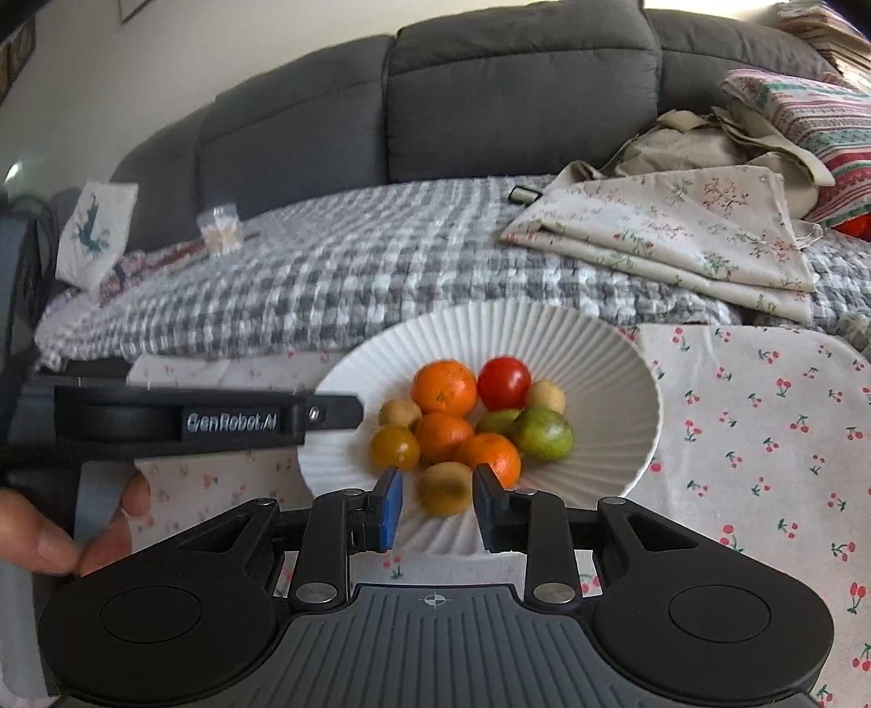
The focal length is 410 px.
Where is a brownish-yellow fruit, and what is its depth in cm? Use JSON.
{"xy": [443, 488], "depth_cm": 18.4}
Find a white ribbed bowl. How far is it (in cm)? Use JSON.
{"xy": [615, 414], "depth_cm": 21.3}
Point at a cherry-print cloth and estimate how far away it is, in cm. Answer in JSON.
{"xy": [762, 434], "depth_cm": 19.6}
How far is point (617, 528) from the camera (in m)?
0.07
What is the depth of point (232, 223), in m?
0.58
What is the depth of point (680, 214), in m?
0.37
